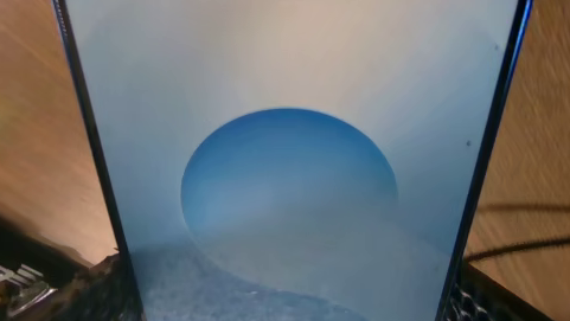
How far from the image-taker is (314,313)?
0.094 meters

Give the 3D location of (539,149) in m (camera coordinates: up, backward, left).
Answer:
(0.005, -0.172, -0.118)

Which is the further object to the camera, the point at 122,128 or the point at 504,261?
the point at 504,261

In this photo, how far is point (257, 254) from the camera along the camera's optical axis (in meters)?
0.086

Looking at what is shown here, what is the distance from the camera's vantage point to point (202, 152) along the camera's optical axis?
0.247ft

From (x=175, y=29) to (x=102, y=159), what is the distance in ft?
0.100

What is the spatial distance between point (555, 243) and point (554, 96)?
0.110 meters

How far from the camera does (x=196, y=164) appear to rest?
0.251 feet

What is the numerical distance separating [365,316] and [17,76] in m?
0.211

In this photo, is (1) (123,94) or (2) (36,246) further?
(2) (36,246)

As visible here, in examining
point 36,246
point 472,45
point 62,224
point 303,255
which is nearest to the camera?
point 472,45

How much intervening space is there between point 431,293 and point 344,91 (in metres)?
0.053

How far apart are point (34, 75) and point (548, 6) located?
9.19 inches

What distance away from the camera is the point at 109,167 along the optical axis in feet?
0.254

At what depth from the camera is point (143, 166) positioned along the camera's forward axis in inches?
3.03

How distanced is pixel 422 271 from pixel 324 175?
0.033 m

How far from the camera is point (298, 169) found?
76 mm

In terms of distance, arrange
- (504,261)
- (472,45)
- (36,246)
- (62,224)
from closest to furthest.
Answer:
(472,45), (504,261), (62,224), (36,246)

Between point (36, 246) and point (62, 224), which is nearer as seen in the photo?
point (62, 224)

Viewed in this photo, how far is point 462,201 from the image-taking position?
78 millimetres

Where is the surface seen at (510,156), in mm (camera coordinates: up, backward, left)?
(2, -179, -107)

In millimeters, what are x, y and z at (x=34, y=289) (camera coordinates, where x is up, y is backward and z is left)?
(-115, -352, 222)

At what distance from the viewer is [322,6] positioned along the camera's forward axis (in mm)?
62
